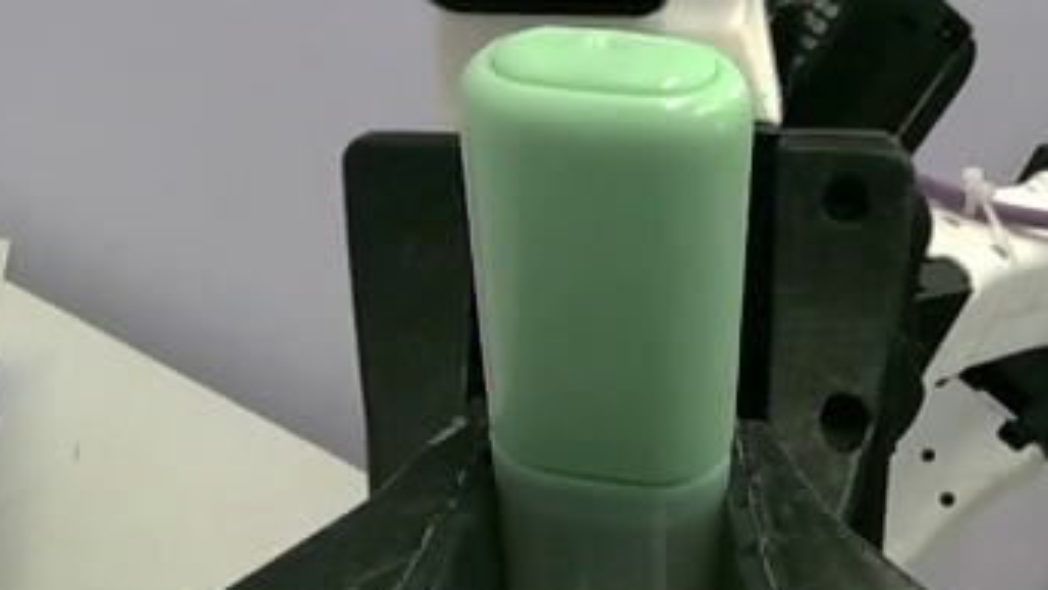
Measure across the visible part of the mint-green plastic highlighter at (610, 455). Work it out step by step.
True span ≈ 2.1 cm
Opposite edges: (493, 455), (728, 455)
Span in pixels = 728 - 493 = 235 px
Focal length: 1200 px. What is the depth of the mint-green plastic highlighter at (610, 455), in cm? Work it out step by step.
Distance = focal length · true span / span in pixels = 1200 · 2.1 / 235 = 10.7 cm
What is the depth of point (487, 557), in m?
0.114
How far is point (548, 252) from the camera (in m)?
0.095
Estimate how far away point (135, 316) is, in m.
0.878
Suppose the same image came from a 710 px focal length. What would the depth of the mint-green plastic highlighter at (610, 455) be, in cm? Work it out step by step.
Distance = focal length · true span / span in pixels = 710 · 2.1 / 235 = 6.3 cm
